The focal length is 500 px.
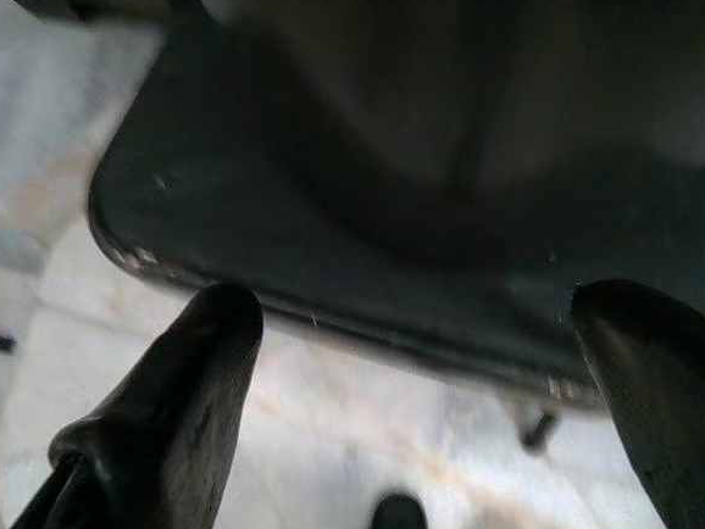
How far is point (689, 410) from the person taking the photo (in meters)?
0.072

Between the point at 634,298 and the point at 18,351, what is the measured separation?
84.2 centimetres

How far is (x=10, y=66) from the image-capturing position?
88.6 centimetres

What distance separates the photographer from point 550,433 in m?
0.603

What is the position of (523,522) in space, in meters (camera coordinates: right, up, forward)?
(0.201, -0.303, 0.583)

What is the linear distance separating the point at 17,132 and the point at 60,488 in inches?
39.55

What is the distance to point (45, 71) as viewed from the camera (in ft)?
2.868

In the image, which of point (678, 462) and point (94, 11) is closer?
point (678, 462)

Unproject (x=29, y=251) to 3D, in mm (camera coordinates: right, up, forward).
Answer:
(-521, 21, 779)

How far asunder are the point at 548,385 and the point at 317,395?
0.438 metres

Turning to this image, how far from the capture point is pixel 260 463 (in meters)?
0.633

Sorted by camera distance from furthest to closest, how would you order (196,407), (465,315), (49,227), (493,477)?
1. (49,227)
2. (493,477)
3. (465,315)
4. (196,407)

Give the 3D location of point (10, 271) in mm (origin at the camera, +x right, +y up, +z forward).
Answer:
(-547, -11, 770)

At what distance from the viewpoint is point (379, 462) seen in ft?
2.033

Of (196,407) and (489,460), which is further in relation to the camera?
(489,460)

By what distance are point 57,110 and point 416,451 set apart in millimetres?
820

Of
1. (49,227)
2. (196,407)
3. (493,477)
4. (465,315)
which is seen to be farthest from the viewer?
(49,227)

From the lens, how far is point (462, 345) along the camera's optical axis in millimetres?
255

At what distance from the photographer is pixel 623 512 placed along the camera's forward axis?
0.574 m

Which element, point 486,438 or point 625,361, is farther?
point 486,438

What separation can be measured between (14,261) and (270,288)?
709 mm

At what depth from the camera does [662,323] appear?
0.080 metres

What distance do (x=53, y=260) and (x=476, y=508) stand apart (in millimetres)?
714
